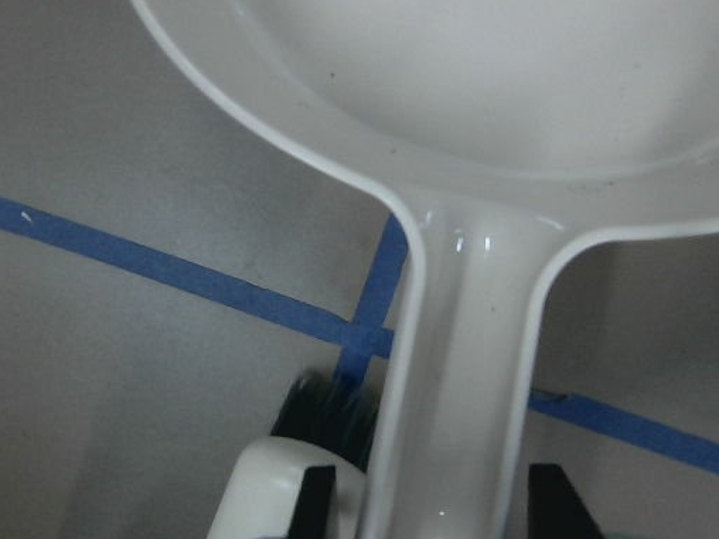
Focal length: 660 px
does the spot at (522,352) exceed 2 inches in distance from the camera Yes.
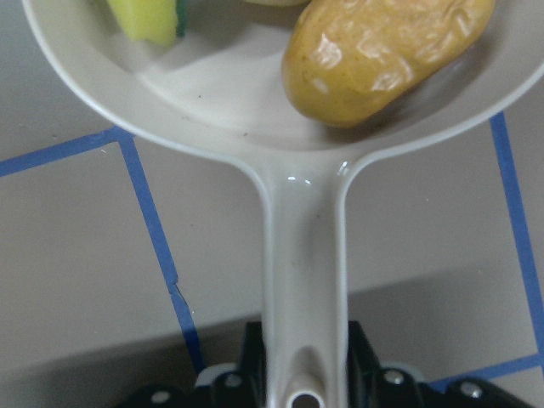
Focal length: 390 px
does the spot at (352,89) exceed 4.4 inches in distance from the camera Yes.
